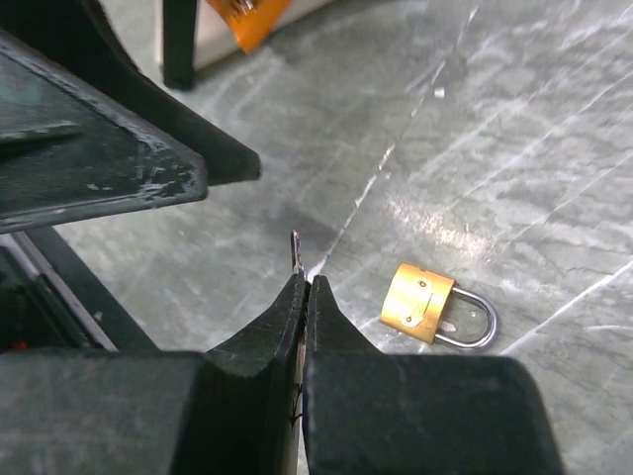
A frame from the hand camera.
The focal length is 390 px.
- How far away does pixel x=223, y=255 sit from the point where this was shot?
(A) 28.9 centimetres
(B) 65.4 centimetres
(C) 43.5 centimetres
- A
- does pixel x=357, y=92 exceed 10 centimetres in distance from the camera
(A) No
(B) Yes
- B
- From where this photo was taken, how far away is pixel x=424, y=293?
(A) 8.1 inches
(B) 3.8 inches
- A
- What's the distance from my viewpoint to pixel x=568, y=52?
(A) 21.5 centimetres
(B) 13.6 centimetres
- A
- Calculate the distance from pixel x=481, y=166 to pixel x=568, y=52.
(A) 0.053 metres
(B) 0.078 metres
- B
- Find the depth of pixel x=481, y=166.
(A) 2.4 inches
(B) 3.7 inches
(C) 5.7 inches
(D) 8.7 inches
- D
